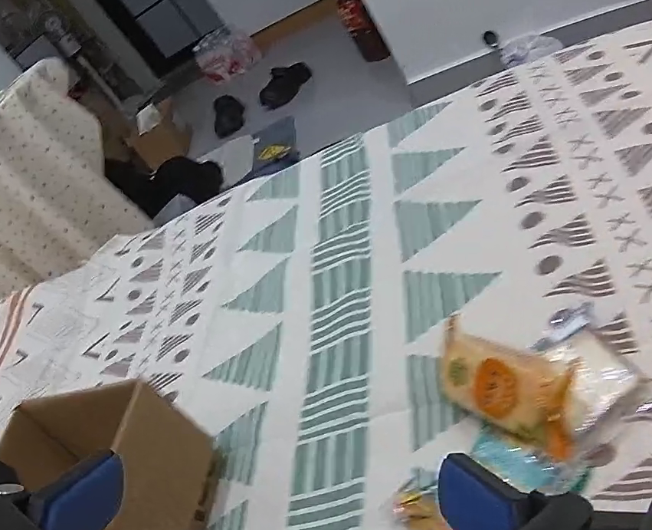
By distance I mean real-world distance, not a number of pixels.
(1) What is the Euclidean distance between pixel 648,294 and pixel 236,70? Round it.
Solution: That's roughly 97 inches.
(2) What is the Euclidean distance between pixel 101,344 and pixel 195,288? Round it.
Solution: That's roughly 6 inches.
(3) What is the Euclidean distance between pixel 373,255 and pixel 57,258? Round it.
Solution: That's roughly 29 inches.
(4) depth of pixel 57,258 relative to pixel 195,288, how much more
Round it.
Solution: The gap is 15 inches.
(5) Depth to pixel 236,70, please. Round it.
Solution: Somewhere near 99 inches.
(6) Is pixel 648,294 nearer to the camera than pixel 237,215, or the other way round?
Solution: Pixel 648,294 is in front.
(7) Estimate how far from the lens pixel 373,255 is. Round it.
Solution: Looks like 19 inches.
